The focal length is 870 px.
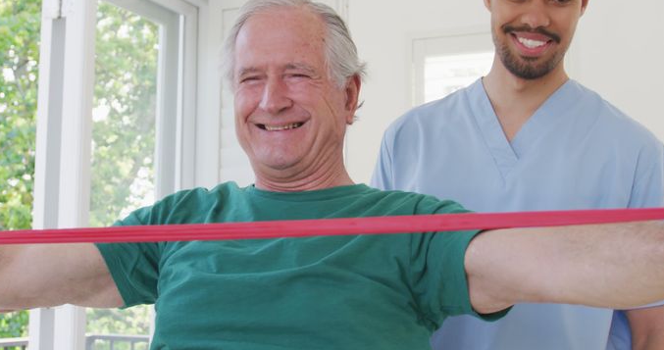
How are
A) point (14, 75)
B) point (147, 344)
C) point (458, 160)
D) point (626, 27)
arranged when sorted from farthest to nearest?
point (14, 75) → point (626, 27) → point (147, 344) → point (458, 160)

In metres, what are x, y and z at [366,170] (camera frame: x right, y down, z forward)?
(0.18, -0.03, 4.63)

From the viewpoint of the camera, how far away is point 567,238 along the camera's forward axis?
3.07 feet

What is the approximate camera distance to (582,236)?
3.02 feet

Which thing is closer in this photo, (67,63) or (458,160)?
(458,160)

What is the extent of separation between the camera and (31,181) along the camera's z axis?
835cm

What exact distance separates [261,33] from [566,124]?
0.55 metres

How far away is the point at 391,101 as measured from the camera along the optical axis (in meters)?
4.56

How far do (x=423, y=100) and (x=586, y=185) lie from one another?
3.18 m

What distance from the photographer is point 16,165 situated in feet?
27.4

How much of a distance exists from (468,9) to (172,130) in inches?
67.5

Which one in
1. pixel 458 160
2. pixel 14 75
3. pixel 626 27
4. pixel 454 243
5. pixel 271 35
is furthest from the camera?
pixel 14 75

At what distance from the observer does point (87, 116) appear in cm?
280

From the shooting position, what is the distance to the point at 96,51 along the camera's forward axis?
2.98m

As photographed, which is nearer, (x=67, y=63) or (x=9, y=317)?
(x=67, y=63)

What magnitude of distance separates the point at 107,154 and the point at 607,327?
6.80 feet

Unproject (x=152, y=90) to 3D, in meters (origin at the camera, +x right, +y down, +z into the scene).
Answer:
(-0.71, -0.33, 3.41)

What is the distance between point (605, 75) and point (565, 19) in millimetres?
2842

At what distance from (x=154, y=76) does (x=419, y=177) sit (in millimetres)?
2087

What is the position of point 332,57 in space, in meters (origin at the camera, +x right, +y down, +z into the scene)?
(0.00, -0.18, 1.36)

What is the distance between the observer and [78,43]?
2.80 m

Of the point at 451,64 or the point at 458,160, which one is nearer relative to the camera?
the point at 458,160

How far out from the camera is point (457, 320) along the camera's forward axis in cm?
147
